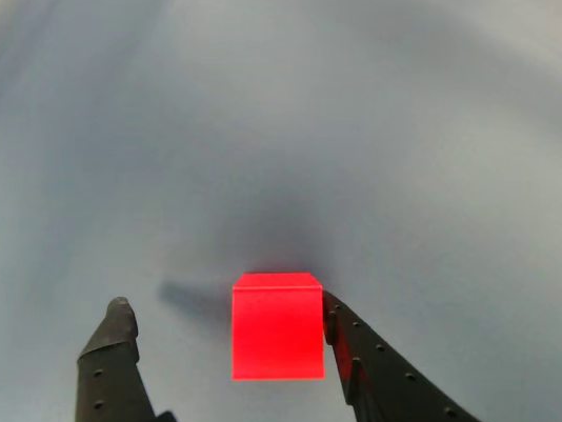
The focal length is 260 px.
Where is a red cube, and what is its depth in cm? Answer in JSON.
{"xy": [278, 306], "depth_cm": 10.4}
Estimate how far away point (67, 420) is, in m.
0.13
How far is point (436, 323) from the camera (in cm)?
14.2
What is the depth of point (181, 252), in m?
0.14
